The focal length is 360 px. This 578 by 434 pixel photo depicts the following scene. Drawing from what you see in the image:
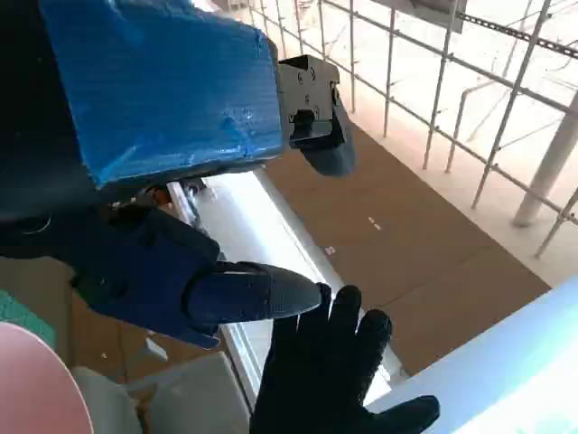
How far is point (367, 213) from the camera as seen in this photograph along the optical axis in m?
2.358

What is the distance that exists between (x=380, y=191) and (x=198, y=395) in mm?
1715

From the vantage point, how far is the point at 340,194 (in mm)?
2521

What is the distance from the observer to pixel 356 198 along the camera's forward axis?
246.2cm

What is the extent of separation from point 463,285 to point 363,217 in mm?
732

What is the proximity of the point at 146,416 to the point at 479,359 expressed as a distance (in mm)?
1219

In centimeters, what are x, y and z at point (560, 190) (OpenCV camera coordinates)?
(176.3, -18.8, 226.8)

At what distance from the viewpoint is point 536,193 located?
2.285 m

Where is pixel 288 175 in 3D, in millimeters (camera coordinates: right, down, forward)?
(5, -337, 2760)

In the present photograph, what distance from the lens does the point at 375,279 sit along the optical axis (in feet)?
6.653

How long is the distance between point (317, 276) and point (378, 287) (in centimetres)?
41.0

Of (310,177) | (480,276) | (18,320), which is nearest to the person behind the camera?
(18,320)

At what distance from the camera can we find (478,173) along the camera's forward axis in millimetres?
2764

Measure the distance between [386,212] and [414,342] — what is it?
872 millimetres

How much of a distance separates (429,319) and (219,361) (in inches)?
42.01

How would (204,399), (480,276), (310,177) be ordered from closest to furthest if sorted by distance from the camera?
(204,399) < (480,276) < (310,177)

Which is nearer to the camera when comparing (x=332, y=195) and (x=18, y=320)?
(x=18, y=320)

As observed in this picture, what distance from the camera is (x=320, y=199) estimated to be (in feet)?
8.317

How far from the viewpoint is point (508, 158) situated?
2593mm

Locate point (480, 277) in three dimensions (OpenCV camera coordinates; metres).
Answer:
(1.042, 0.312, 1.899)

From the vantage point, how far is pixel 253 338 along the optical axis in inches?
82.96

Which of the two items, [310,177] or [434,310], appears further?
[310,177]

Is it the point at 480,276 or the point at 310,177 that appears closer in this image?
the point at 480,276
